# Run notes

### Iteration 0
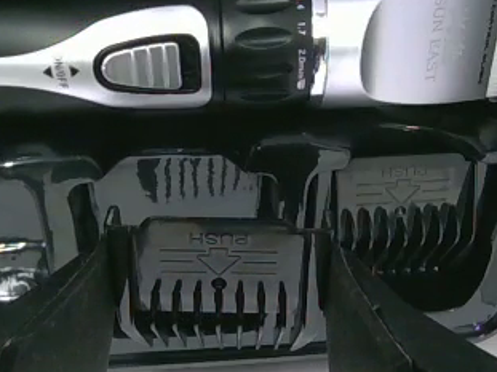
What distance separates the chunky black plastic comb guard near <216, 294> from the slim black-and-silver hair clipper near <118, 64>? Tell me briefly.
Looks like 5.6 cm.


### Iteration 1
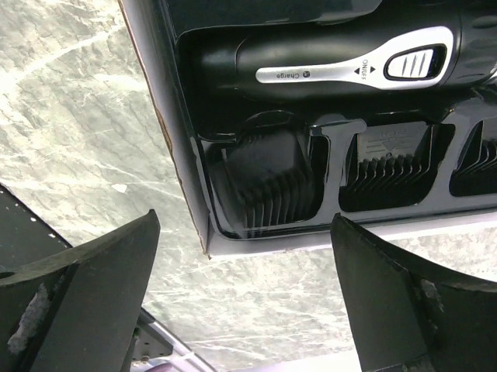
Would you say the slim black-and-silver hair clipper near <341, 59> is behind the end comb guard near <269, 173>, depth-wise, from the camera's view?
no

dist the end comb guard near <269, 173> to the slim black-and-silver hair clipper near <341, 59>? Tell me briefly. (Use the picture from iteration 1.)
Around 6.4 cm, point to point.

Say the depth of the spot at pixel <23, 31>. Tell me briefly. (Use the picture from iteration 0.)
About 13.5 cm from the camera.

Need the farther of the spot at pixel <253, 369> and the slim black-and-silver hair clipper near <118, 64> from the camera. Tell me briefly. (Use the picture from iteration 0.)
That's the spot at pixel <253, 369>.

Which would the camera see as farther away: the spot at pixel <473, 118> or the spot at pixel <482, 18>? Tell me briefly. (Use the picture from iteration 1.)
Farther: the spot at pixel <473, 118>

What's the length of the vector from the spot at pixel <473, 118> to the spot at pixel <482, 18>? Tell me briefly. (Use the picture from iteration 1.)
Around 4.4 cm.

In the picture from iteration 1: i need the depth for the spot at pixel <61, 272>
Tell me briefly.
Maybe 7.9 cm.

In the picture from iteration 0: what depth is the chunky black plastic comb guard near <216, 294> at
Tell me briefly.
That's 14.4 cm.

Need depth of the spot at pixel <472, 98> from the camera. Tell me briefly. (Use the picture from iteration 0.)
The camera is 16.5 cm from the spot at pixel <472, 98>.

